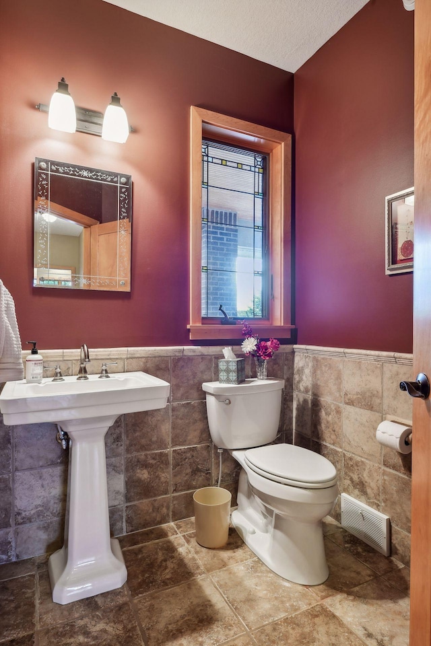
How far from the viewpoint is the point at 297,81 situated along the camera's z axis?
8.12ft

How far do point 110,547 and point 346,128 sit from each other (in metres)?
2.42

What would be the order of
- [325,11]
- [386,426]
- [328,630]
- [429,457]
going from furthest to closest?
[325,11]
[386,426]
[328,630]
[429,457]

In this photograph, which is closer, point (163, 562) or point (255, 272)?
point (163, 562)

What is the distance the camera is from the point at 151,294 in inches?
81.0

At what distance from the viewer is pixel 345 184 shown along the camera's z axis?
6.77 ft

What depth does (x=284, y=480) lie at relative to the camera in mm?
1533

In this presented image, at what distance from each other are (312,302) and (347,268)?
36 centimetres

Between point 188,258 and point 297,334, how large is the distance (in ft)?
2.91

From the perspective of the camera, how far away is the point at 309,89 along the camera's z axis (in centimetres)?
236

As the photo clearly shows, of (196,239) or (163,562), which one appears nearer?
(163,562)

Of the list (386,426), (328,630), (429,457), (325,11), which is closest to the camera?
(429,457)

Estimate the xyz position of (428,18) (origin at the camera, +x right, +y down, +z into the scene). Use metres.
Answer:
(0.53, -0.76, 0.93)

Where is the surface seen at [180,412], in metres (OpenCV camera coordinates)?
(-0.20, 0.51, 2.08)

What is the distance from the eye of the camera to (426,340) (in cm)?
92

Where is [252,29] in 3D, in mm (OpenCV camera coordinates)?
(211, -1684, 2125)

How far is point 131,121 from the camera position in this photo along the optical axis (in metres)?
2.02

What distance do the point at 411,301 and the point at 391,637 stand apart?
129 centimetres

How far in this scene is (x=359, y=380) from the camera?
192cm

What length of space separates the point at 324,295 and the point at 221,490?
4.11ft

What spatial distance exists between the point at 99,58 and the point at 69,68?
18 cm

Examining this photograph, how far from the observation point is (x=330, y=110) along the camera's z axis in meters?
2.18

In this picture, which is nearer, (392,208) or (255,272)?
(392,208)
